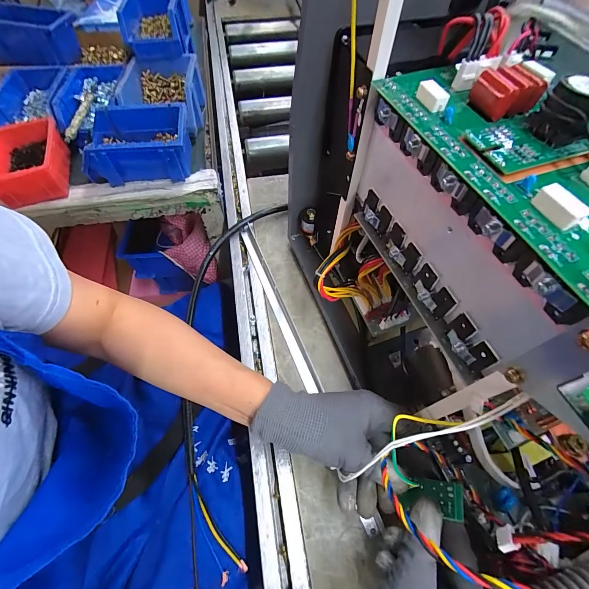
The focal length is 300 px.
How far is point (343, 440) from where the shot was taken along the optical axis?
0.801 ft

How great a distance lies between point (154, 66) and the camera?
58.7cm

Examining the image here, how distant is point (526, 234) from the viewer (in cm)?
14.8

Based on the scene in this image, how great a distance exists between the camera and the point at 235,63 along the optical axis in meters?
0.863

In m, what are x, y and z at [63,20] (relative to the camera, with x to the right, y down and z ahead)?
(-0.426, -0.506, 0.560)

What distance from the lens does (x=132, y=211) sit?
0.493 metres

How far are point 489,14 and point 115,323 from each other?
1.232ft

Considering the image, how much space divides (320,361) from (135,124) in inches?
19.03

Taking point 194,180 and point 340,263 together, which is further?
point 194,180

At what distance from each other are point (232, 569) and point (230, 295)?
1.433 feet

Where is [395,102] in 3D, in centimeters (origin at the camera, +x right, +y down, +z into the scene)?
(6.9, -13.1, 20.7)

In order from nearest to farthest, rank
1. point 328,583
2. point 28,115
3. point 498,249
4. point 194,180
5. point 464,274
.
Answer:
point 498,249, point 464,274, point 328,583, point 194,180, point 28,115

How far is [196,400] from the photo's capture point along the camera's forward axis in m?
0.296

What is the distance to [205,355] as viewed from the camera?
285 millimetres

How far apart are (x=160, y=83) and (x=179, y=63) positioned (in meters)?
0.054

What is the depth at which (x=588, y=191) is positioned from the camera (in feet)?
0.539

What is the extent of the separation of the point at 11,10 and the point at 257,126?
1.612 ft

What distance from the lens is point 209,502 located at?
36.3 centimetres

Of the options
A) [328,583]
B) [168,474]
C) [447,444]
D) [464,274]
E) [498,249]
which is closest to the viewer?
[498,249]

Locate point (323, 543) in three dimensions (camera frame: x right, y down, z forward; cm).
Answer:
(2.7, 23.1, 28.1)

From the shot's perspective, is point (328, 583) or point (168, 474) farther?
point (168, 474)

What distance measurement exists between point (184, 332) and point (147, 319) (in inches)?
1.52

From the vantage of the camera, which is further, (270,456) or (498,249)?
(270,456)
